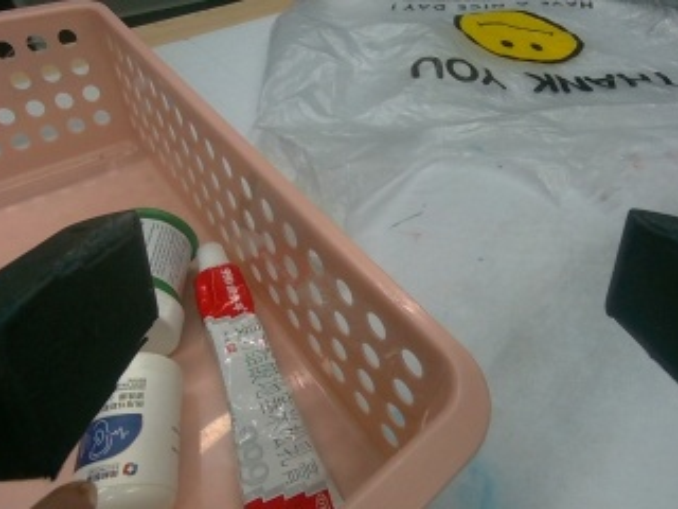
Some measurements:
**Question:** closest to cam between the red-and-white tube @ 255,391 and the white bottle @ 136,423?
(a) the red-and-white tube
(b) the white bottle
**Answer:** (b)

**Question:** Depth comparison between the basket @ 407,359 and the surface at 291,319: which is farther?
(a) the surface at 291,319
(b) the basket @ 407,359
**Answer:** (a)

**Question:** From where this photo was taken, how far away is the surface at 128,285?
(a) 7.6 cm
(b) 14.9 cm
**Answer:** (a)

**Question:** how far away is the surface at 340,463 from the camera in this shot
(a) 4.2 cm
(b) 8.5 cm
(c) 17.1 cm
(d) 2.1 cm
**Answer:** (c)

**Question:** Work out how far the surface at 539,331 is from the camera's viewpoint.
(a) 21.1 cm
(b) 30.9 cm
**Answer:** (a)

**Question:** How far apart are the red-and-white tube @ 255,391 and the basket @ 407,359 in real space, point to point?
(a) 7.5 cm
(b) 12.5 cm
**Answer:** (a)

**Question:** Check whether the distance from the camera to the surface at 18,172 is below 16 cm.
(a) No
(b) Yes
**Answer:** (a)

